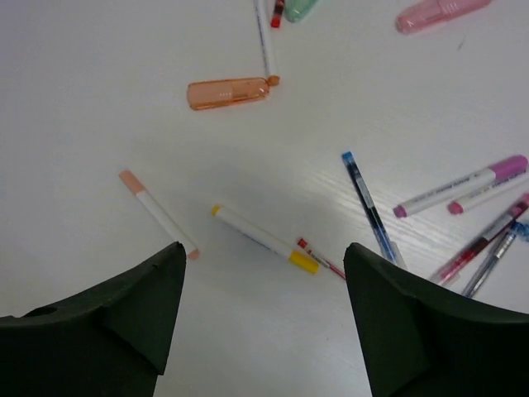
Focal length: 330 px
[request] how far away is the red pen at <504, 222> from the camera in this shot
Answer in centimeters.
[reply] about 29.3 cm
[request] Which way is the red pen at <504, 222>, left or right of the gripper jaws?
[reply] right
